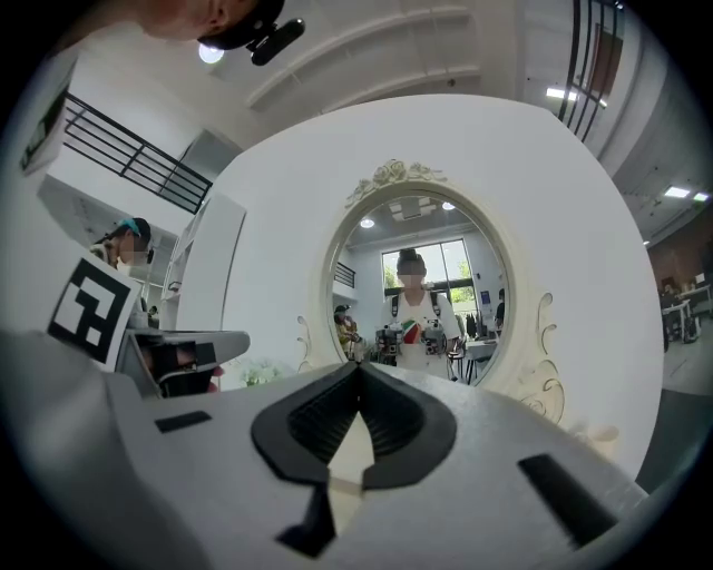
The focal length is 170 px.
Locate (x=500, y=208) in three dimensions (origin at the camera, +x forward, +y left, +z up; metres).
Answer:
(0.309, -0.335, 0.171)

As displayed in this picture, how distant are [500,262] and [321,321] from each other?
45.9 centimetres

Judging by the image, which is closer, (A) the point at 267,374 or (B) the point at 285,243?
(A) the point at 267,374

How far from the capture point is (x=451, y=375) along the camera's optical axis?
30.1cm

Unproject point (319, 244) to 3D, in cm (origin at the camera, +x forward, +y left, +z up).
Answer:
(49.4, 12.1, 11.0)

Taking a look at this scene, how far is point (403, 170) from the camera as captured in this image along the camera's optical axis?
0.42m

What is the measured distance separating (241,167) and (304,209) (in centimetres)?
185.2

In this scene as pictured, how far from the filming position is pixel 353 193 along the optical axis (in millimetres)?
481

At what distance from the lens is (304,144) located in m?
0.87

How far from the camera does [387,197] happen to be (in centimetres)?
47.3

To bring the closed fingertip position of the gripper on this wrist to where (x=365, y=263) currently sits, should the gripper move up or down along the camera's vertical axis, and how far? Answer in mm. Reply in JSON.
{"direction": "up", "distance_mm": 102}

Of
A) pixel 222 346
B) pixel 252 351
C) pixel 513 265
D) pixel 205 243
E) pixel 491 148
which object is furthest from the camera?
pixel 205 243

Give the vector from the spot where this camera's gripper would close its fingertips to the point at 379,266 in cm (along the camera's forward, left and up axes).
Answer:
(34.3, -6.1, 9.1)

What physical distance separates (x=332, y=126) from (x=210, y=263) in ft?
3.50

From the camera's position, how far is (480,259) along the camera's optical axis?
337 mm

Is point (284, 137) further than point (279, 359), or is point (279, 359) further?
point (284, 137)

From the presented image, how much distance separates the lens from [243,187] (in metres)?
1.18

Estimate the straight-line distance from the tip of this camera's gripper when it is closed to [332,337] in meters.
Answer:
0.35

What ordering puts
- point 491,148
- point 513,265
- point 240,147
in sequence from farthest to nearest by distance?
point 240,147 → point 491,148 → point 513,265

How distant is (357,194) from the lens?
0.48 metres

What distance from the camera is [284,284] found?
1.840ft

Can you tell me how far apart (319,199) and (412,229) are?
0.39 meters

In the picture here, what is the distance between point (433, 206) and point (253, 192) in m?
1.21

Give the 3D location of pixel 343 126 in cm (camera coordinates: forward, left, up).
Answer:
(73.4, 8.6, 85.9)

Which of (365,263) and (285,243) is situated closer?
(365,263)

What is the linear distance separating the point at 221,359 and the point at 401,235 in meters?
0.45

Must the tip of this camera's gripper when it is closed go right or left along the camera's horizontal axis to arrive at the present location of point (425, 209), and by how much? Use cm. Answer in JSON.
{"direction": "right", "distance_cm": 19.0}
